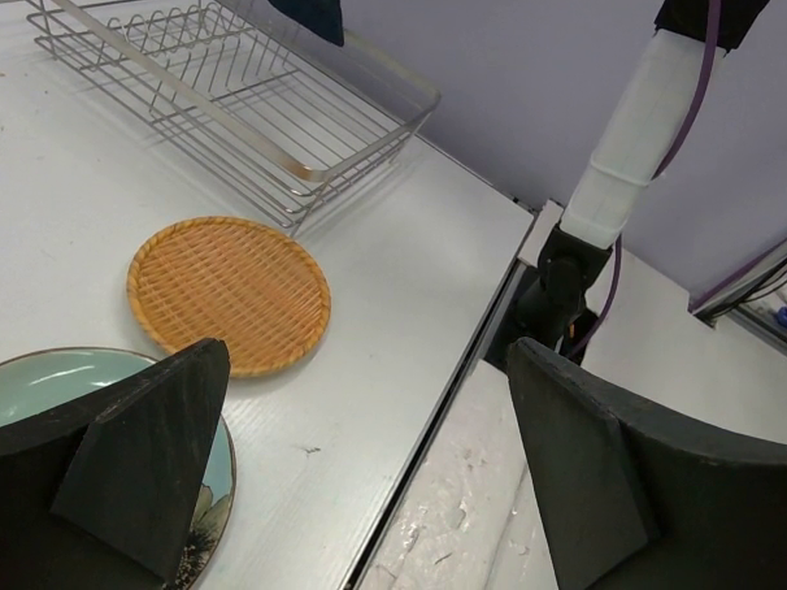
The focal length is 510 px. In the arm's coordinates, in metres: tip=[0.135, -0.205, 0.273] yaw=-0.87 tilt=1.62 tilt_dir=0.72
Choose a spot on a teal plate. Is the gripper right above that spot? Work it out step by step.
Teal plate: at (17, 389)
Spot straight below the gripper: (226, 565)
Offset right in the image ≈ -0.160 m
Offset up in the image ≈ 0.091 m
Image right, in the arm's axes = (cos(yaw), sin(yaw)) = (cos(-0.87), sin(-0.87)) = (0.645, -0.764)
Image up, in the arm's axes = (-sin(yaw), cos(yaw)) = (0.764, 0.645)
Move = offset right × image right + offset up × image up = -0.160 × (0.645, -0.764) + 0.091 × (0.764, 0.645) = (-0.034, 0.181) m
Target = tip + move = (0.135, -0.205) + (-0.034, 0.181) = (0.101, -0.024) m
Length of the move = √((-0.034)² + 0.181²) = 0.184 m
Lined up (within 0.02 m)? 0.184 ≥ 0.02, so no
